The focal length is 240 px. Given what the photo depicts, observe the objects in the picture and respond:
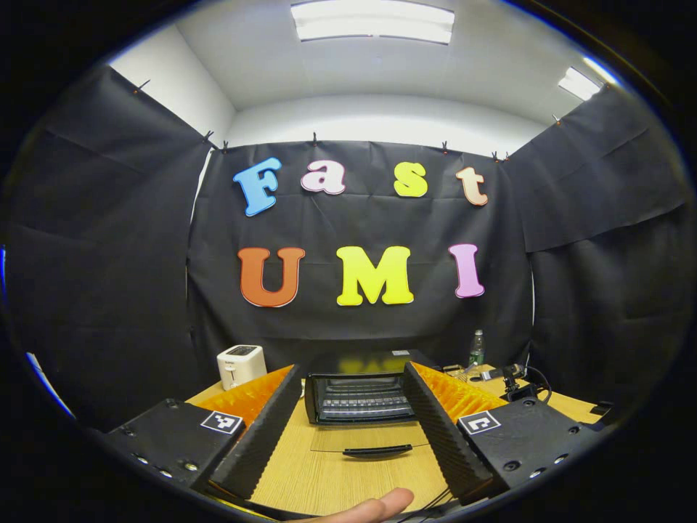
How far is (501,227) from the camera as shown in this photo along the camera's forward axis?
1.014 m

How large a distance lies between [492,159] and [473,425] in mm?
1569

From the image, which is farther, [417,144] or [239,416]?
[417,144]

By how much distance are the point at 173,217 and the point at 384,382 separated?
113.0 centimetres

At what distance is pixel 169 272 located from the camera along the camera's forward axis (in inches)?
30.57

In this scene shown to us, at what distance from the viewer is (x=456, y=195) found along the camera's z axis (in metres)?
1.066

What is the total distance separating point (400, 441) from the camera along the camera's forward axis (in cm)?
36.1

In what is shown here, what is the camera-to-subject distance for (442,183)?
1083mm

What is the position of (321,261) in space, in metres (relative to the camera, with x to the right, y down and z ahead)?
(-0.116, -0.002, 0.979)

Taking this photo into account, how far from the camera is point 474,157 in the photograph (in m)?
1.122

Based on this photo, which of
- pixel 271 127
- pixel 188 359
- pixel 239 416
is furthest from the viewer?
pixel 271 127

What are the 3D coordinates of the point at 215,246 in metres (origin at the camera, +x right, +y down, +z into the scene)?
(-0.617, -0.082, 0.947)

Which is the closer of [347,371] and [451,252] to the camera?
[347,371]

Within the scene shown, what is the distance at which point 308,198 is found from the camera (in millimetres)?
1036

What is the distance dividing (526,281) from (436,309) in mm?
531

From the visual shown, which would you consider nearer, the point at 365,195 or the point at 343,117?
the point at 365,195

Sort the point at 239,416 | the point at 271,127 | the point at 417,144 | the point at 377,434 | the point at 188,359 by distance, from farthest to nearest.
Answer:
the point at 271,127
the point at 417,144
the point at 188,359
the point at 377,434
the point at 239,416

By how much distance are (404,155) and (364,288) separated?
0.829 m

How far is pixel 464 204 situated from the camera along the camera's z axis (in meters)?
1.056

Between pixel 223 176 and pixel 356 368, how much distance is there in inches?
46.36

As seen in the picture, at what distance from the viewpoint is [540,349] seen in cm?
75.4

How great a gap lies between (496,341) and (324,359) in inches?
33.41

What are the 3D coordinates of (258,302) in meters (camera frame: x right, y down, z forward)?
(-0.385, 0.197, 0.927)
